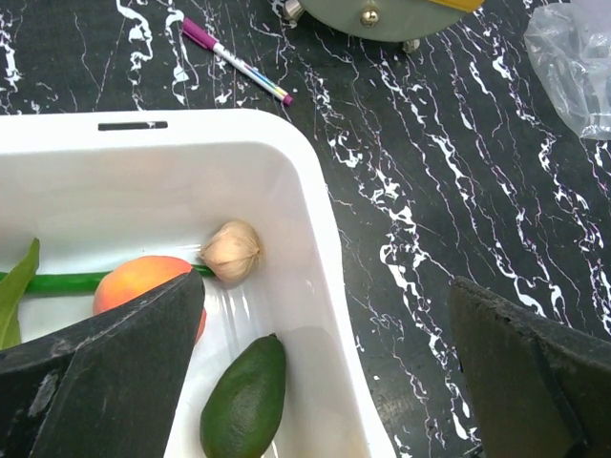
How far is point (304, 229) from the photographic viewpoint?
0.872ft

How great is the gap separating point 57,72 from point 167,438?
395 mm

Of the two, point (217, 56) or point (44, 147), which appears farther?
point (217, 56)

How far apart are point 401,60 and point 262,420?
17.72 inches

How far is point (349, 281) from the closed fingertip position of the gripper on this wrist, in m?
0.26

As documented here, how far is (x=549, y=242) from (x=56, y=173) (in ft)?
1.68

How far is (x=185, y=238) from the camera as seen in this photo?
0.37 meters

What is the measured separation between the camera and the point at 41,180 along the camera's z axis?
0.25m

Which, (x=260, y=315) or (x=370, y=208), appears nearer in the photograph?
(x=260, y=315)

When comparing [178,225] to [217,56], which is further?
[217,56]

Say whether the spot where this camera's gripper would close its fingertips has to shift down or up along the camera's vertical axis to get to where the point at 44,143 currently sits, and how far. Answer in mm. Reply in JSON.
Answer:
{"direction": "up", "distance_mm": 66}

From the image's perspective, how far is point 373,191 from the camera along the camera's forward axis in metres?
0.45

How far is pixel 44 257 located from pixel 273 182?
7.52 inches

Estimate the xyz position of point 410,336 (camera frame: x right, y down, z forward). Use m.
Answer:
(0.105, 0.107, 0.404)

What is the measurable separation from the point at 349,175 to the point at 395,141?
3.12 inches

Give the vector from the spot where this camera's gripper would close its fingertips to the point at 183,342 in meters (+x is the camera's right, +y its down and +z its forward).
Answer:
(-0.045, 0.016, -0.016)

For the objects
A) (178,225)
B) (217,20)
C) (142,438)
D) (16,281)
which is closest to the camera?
(142,438)

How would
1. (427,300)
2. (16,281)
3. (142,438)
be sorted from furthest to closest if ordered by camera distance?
(427,300), (16,281), (142,438)

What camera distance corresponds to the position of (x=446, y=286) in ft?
1.42

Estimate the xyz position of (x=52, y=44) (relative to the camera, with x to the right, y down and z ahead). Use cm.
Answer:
(-24.1, -17.6, 40.5)

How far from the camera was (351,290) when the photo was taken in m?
0.40

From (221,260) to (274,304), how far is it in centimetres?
5.8

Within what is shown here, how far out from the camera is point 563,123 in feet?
1.88

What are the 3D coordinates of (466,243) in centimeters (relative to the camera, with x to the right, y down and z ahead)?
(18.3, 1.7, 45.8)

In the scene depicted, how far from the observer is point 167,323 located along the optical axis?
0.394 feet

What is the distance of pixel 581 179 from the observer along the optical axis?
545 mm

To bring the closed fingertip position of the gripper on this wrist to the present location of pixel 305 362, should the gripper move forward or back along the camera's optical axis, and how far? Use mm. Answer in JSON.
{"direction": "forward", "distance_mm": 146}
